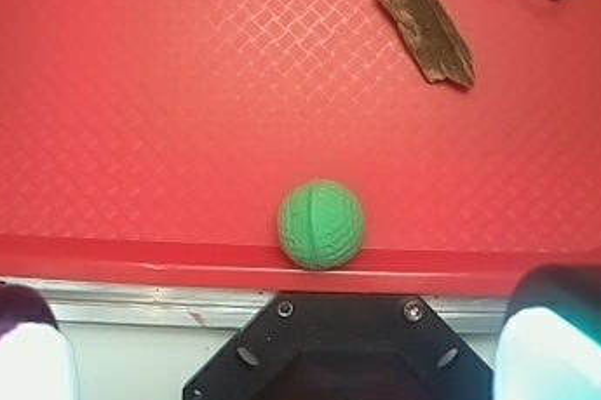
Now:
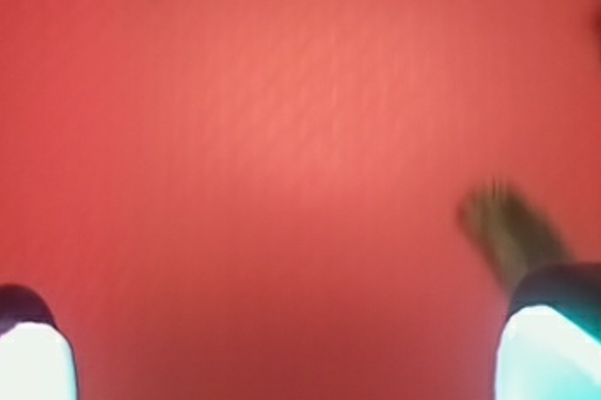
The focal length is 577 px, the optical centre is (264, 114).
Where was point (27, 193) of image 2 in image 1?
out of view
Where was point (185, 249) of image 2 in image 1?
[180, 24]
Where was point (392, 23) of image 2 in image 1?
out of view
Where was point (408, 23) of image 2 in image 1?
out of view
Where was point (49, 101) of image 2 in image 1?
out of view
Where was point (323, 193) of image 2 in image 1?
out of view
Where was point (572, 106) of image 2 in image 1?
out of view
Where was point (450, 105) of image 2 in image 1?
out of view
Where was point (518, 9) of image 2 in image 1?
out of view
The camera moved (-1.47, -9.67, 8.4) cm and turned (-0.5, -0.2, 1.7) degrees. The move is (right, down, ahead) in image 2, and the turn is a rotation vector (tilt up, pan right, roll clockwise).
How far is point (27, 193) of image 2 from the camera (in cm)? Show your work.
Same point in image 1: out of view, so can't triangulate
Depth by eye ≈ 21.4 cm
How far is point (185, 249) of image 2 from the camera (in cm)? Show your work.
Same point in image 1: (180, 24)
Lens distortion: small
With the camera's turn undone = (180, 24) rotated by (0.5, 0.2, -1.7) degrees = (179, 21)
Parallax in y = 21 - 249 = -228 px
Pixels from centre = 21 - 114 = -93 px
Depth = (focal length * move down - pixels from centre * move ahead) / parallax = (577 * (-9.67) - (-93) * 8.4) / (-228) = (-5579.59 - (-781.2)) / (-228) = -4798.39 / (-228) = 21.0 cm
